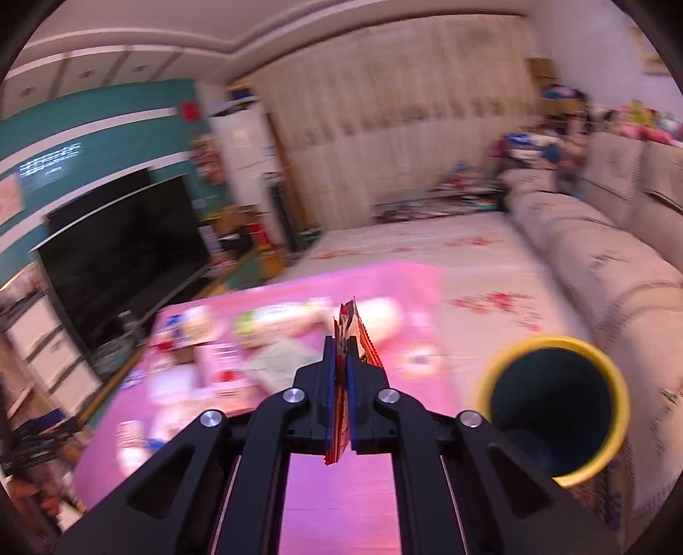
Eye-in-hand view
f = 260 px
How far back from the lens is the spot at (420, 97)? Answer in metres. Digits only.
2.044
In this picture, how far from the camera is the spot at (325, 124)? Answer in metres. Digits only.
2.453
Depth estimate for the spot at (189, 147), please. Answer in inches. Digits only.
80.4
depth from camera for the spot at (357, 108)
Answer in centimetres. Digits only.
231.2
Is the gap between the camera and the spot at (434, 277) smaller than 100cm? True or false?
True
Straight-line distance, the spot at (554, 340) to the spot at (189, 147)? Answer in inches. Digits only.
113.2
